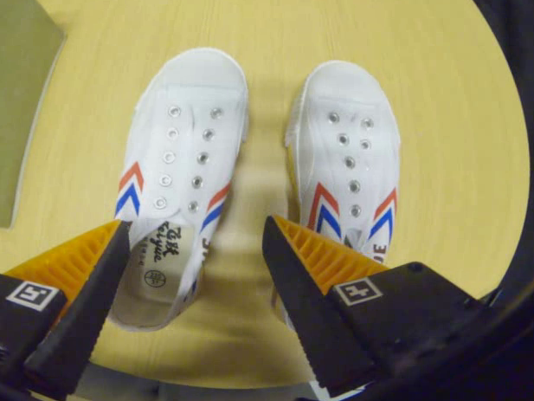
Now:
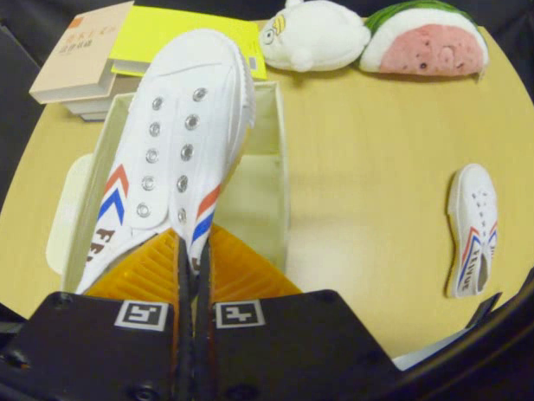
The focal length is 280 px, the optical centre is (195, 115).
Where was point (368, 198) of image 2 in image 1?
[136, 89]
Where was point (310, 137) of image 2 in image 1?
[100, 17]
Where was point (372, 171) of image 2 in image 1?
[158, 54]
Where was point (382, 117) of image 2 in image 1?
out of view
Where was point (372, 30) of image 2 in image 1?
out of view
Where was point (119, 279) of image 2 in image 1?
on the gripper
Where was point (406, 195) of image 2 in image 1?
hidden
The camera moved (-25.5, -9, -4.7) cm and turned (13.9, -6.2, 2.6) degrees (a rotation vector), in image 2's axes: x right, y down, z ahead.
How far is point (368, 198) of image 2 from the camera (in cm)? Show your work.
Same point in image 1: (136, 89)
Lens distortion: too large to triangulate
Estimated depth ~ 30.1 cm
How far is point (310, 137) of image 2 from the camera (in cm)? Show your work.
Same point in image 1: (100, 17)
Lens distortion: too large to triangulate
Estimated depth ~ 38.8 cm
